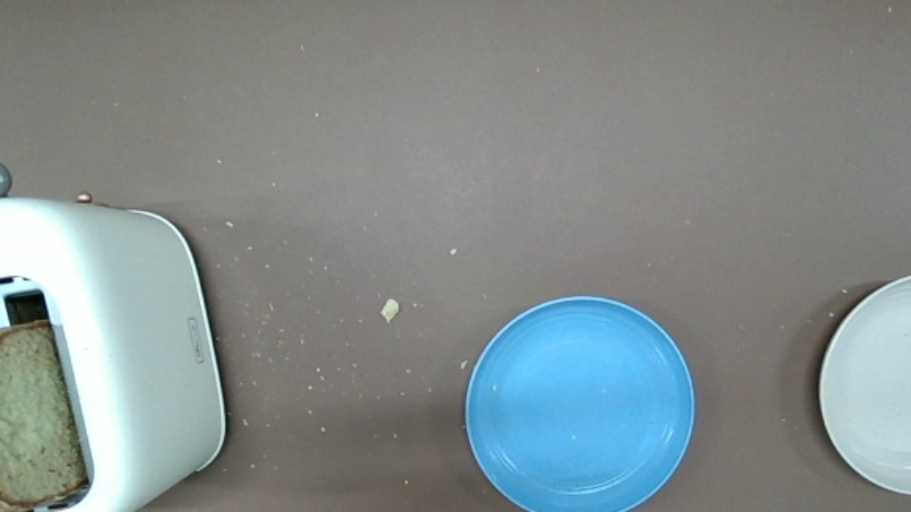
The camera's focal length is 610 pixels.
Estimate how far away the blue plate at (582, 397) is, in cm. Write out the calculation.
Physical span ≈ 19.9 cm
Edges: (465, 409), (694, 409)
Span in pixels = 694 - 465 = 229 px
Distance = focal length · physical span / span in pixels = 610 · 19.9 / 229 = 53.0 cm
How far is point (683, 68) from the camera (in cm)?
52.2
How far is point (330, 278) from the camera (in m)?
0.537
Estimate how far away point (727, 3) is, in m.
0.517
